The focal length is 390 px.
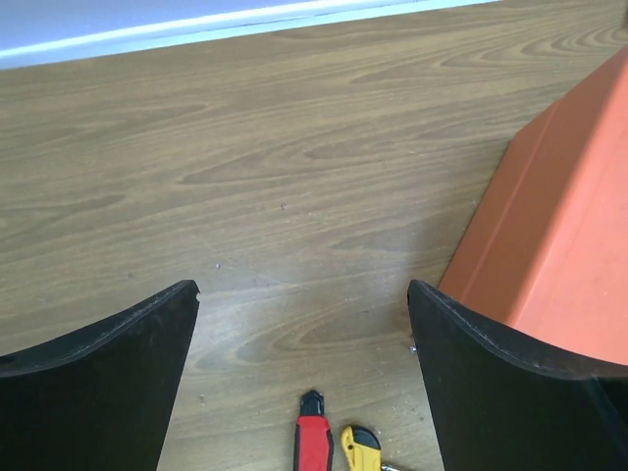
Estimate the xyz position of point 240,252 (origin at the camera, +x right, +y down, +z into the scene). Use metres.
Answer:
(-0.069, 0.011, 0.352)

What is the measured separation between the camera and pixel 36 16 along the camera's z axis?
1.163 feet

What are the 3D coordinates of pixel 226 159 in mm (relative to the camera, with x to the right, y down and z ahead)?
(-86, -77, 367)

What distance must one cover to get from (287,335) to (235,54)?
0.282 meters

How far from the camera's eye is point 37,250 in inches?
13.47

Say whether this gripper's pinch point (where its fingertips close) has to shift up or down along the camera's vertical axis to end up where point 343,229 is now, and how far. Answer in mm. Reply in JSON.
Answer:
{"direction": "up", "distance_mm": 29}

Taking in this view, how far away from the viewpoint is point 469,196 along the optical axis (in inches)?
14.69

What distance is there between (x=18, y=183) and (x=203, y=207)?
173 mm

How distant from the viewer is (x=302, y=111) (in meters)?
0.380

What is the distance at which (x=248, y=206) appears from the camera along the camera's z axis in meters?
0.360

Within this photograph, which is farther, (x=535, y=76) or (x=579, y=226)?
(x=535, y=76)

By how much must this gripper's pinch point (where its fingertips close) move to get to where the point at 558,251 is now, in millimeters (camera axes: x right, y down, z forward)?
(143, -12, 65)

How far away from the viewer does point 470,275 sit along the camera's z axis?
0.968 feet

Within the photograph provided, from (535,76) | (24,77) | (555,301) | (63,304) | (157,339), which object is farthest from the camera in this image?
(535,76)

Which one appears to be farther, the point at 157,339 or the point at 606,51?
the point at 606,51

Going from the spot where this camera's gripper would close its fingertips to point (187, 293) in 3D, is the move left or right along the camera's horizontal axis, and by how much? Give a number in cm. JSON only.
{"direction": "left", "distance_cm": 4.0}

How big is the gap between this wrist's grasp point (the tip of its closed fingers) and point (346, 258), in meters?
0.210

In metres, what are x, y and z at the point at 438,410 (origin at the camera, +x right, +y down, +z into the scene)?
(0.036, 0.051, 0.113)

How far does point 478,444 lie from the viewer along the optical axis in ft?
0.279

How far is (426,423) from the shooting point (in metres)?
0.334

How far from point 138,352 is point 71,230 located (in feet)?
1.001

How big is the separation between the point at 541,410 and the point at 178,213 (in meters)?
0.341

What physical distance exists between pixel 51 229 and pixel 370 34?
14.39 inches

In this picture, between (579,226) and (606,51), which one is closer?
(579,226)

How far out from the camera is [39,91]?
1.211 ft

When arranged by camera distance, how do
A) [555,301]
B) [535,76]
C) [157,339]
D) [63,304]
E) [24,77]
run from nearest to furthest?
[157,339]
[555,301]
[63,304]
[24,77]
[535,76]

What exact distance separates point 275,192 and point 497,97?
25.1 cm
